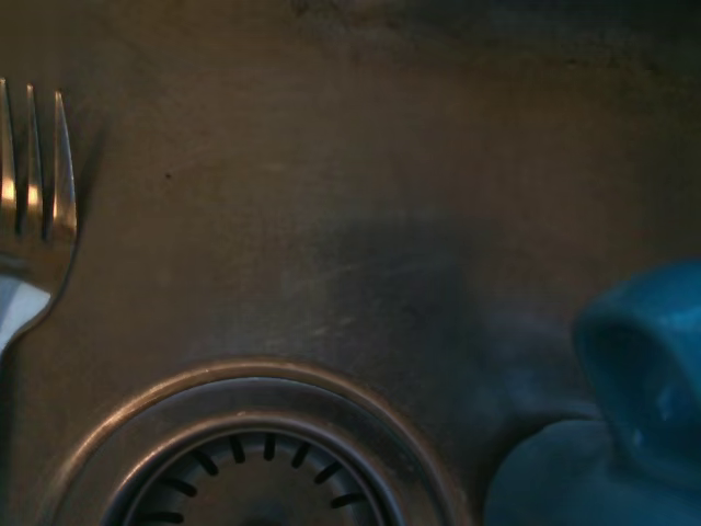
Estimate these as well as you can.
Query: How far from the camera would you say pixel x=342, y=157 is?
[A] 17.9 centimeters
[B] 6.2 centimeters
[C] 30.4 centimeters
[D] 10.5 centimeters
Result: [A] 17.9 centimeters
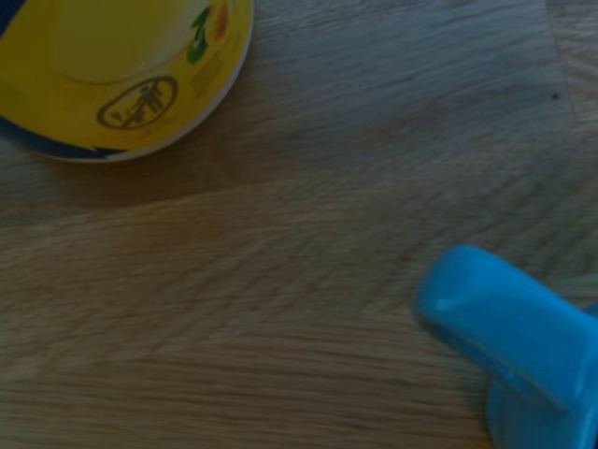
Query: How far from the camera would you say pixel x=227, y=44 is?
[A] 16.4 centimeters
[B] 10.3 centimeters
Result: [A] 16.4 centimeters
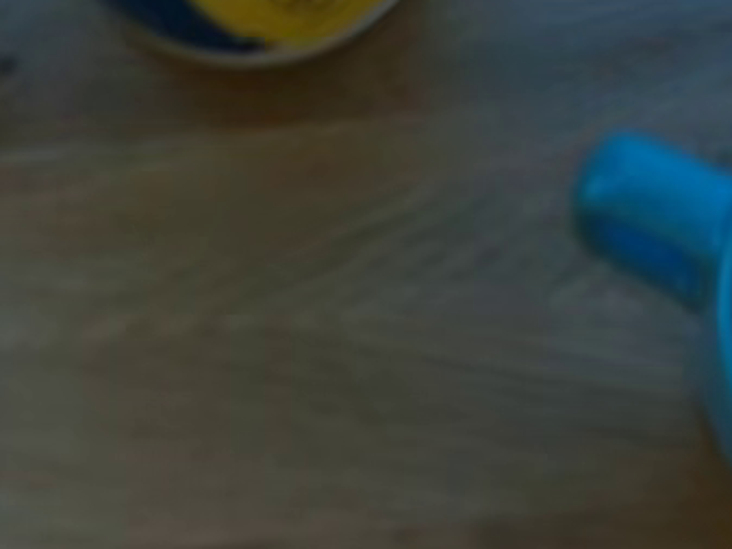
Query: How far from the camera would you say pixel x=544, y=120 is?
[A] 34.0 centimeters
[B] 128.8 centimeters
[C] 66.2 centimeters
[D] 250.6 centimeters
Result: [A] 34.0 centimeters
